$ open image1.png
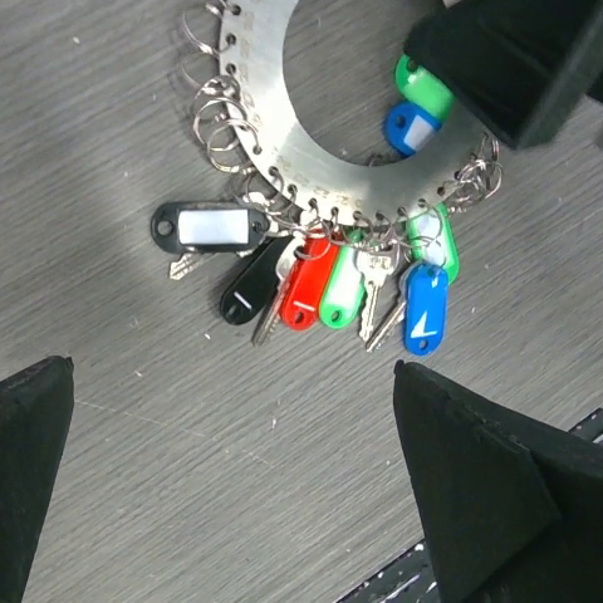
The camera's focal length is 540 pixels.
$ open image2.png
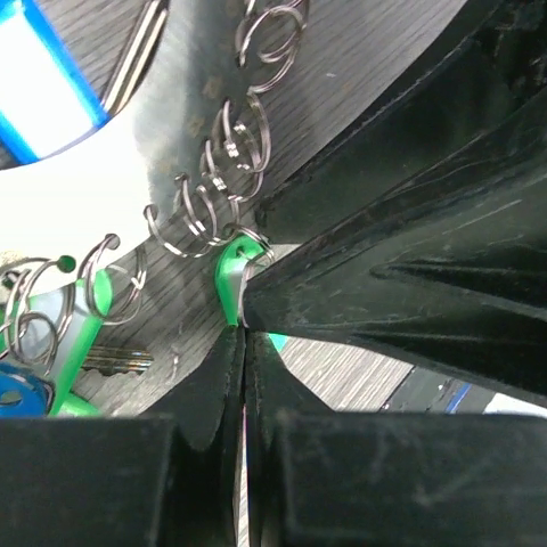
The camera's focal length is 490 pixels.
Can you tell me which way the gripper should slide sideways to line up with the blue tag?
left
